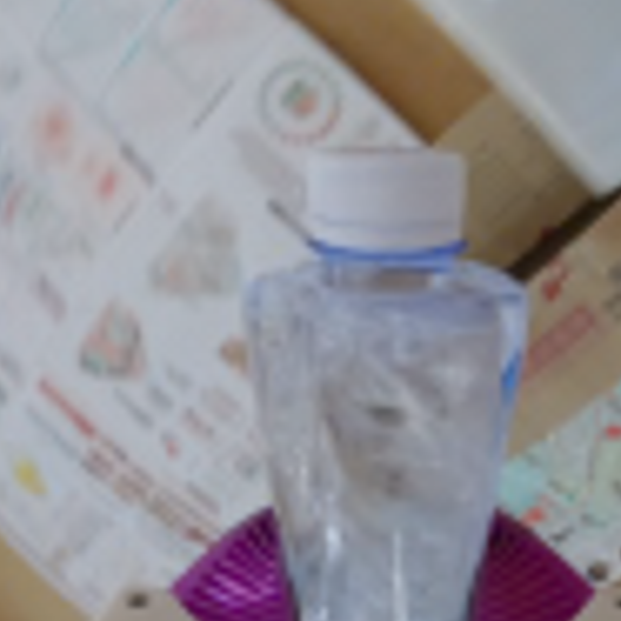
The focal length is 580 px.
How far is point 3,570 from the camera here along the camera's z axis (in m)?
1.200

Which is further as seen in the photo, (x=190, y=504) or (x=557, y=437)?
(x=190, y=504)

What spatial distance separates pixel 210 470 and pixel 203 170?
17.06 inches

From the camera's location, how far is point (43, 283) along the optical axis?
75.7 centimetres

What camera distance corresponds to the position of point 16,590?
48.39 inches

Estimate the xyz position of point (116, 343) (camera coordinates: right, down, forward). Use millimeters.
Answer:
(-264, 47, 763)

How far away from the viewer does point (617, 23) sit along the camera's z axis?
79mm

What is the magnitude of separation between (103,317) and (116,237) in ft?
0.394

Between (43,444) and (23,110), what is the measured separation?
1.808 ft

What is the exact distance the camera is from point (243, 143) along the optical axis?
1.961ft

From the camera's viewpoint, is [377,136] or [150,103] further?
[150,103]

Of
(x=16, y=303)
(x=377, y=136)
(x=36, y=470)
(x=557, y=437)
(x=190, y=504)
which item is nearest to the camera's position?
(x=377, y=136)

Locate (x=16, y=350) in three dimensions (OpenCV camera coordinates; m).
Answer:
(-0.462, 0.067, 0.829)

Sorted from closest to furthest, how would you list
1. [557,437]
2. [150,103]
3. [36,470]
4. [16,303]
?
1. [150,103]
2. [557,437]
3. [16,303]
4. [36,470]

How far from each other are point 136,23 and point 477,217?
0.434 metres

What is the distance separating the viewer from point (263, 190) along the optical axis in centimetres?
61.4

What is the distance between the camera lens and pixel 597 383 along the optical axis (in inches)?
15.59

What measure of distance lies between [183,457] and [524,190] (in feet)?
2.040

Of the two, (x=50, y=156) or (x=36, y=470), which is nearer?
(x=50, y=156)

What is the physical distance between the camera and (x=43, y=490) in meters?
0.977

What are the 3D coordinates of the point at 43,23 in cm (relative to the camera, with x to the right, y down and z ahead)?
(-33.9, -34.1, 59.8)

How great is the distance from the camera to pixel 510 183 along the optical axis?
404 mm

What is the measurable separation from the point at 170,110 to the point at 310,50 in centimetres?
17.3
